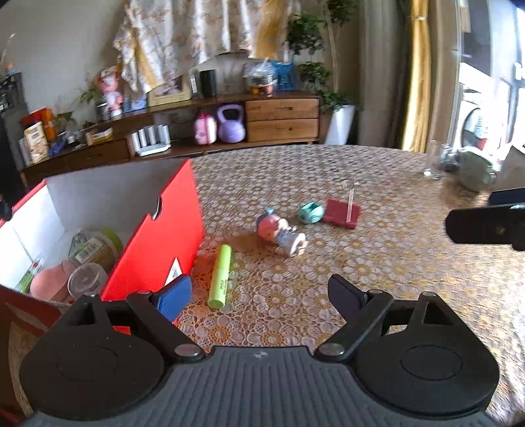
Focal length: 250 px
Checking: how far is the red box from my camera right now? -> 19.0 cm
What's nearer the camera in this picture, the red binder clip or the patterned table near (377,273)? -> The patterned table
I'm about to grab the teal tape roll. How wide is it? -> 3.8 cm
The small pig figurine and the green highlighter: which is further from the camera? -> The small pig figurine
